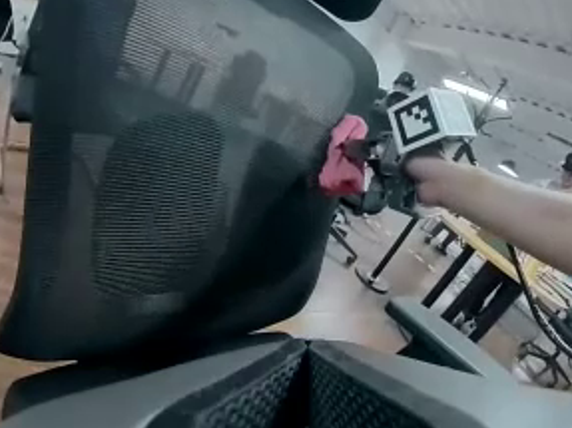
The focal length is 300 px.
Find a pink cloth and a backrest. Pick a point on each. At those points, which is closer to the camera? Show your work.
Pink cloth: pixel (339, 176), depth ≈ 46.9 cm
Backrest: pixel (192, 88), depth ≈ 30.3 cm
Comparison: 30.3 < 46.9
Answer: backrest
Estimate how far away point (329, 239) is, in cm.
235.9
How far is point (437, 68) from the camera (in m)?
4.635
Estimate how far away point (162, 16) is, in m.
0.261
